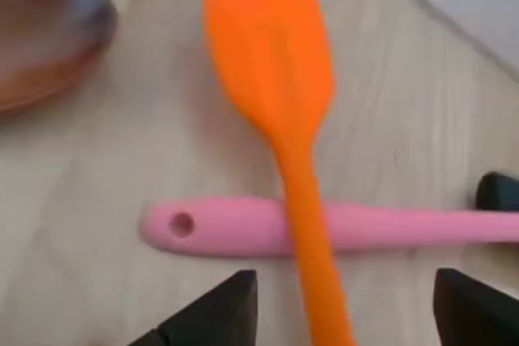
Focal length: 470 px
To be in line with the pink spatula at (414, 222), the fingertips should slide 1 inch right.
Along the gripper's pointing direction, the pink spatula at (414, 222) lies ahead of the fingertips by 2 inches.
